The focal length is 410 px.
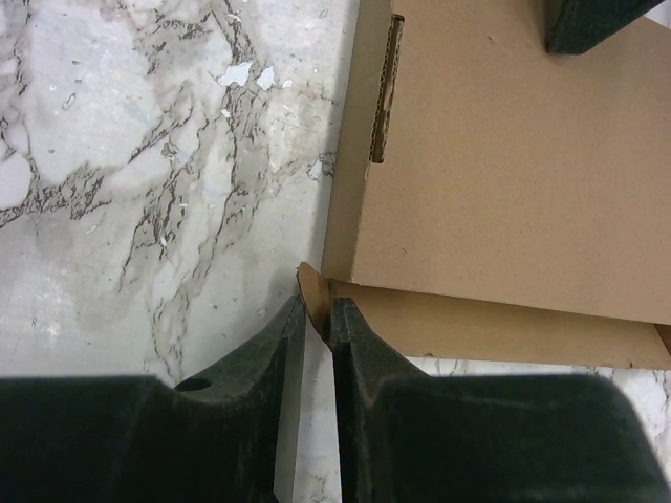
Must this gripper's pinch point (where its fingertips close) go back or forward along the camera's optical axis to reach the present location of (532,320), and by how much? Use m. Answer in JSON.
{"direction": "forward", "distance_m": 0.034}

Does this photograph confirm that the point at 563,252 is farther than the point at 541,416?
Yes

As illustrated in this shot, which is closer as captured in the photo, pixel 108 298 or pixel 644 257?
pixel 108 298

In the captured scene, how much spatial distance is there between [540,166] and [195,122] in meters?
0.129

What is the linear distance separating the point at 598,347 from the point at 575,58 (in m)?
0.131

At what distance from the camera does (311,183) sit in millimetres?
161

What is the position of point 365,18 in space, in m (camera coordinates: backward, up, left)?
(-0.155, 0.089, -0.011)

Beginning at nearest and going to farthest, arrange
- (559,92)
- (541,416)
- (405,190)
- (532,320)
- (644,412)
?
(541,416) < (405,190) < (559,92) < (532,320) < (644,412)

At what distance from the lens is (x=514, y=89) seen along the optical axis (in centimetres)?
15.1

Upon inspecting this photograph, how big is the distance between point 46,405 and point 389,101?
0.414 ft

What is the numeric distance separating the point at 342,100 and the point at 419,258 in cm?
7.1

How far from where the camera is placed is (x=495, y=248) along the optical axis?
5.94 inches

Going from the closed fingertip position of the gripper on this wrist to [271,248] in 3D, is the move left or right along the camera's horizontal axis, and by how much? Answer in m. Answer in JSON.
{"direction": "left", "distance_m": 0.018}

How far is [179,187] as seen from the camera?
0.144 metres

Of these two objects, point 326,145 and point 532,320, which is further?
point 532,320

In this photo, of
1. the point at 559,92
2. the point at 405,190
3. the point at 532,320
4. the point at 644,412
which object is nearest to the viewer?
the point at 405,190

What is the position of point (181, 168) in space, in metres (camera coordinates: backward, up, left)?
(-0.144, 0.030, 0.055)

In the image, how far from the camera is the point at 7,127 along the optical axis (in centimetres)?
12.6

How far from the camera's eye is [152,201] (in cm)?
14.1

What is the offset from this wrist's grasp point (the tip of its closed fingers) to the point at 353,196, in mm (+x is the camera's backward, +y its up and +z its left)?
(9, 38, -12)

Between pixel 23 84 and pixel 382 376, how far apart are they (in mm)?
140

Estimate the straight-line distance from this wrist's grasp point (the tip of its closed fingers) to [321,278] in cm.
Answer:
1.3

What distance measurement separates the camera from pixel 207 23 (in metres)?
0.145

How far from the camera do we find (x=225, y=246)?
0.494 feet

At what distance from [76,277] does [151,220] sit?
3.0 centimetres

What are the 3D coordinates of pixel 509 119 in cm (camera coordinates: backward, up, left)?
(-15.1, 4.9, -6.3)

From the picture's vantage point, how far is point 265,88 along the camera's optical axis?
6.02 inches
